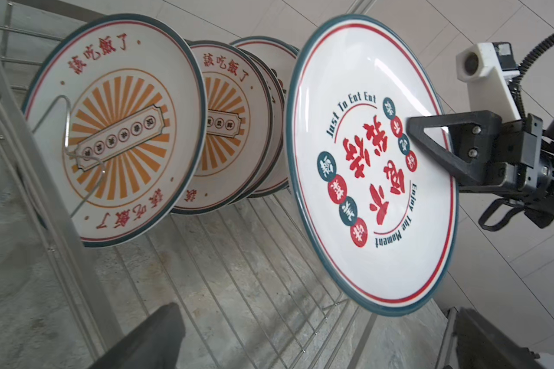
**lateral offset of the plate located at column 377, row 197 from the gripper fingers? Use millimetres. Count right as positive.**
+46

**How far should I advance the hand so its fingertips are level with the plate located at column 377, row 197? Use millimetres.**
116

**I need to line up with the dish rack located at column 232, row 262. How far sideways? Use millimetres. Count right as positive.**
-102

**How much approach distance remains between the fingertips and the dish rack located at column 232, row 262? Use millimetres.**
203

